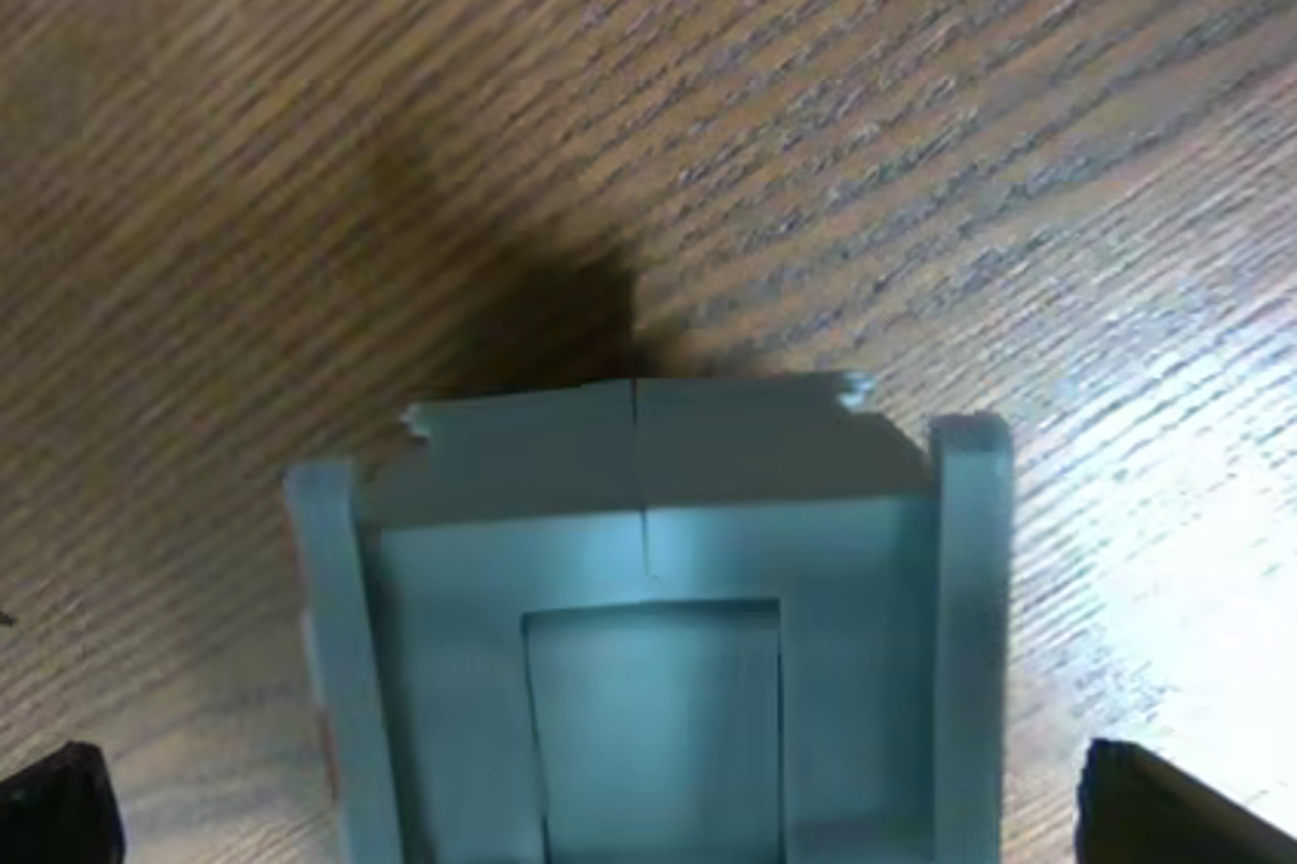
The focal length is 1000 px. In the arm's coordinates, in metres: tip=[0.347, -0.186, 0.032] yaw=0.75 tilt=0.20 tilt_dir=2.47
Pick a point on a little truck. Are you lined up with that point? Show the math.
Little truck: at (643, 690)
Spot straight below the gripper: (569, 802)
Offset right in the picture ≈ 0.006 m
Offset up in the picture ≈ 0.021 m
Picture right, in the arm's axes = (cos(yaw), sin(yaw)) = (cos(0.75), sin(0.75)) = (0.732, 0.682)
Picture up, in the arm's axes = (-sin(yaw), cos(yaw)) = (-0.682, 0.732)
Move = offset right · picture right + offset up · picture up = 0.006 · (0.732, 0.682) + 0.021 · (-0.682, 0.732) = (-0.010, 0.019) m
Goal = tip + move = (0.347, -0.186) + (-0.010, 0.019) = (0.337, -0.167) m
Distance to move = √((-0.010)² + 0.019²) = 0.021 m
Lined up (within 0.02 m)? 0.021 ≥ 0.02, so no
